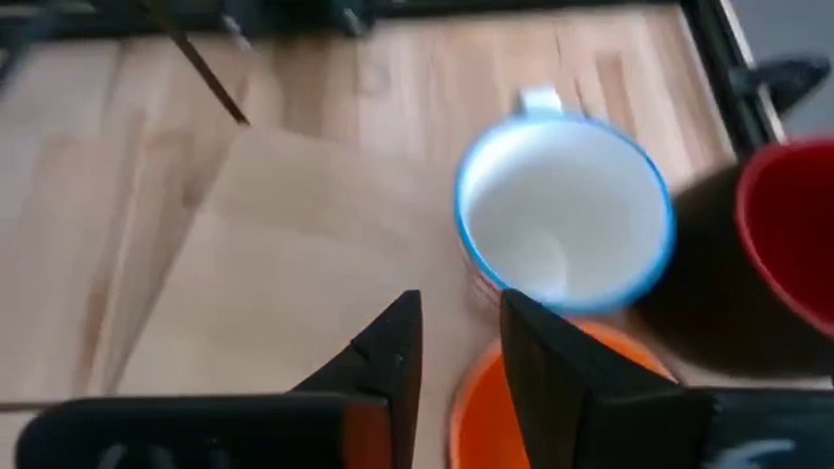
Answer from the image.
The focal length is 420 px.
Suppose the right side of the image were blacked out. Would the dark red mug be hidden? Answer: Yes.
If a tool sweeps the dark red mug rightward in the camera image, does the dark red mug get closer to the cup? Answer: No.
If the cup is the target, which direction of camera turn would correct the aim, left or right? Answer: Right.
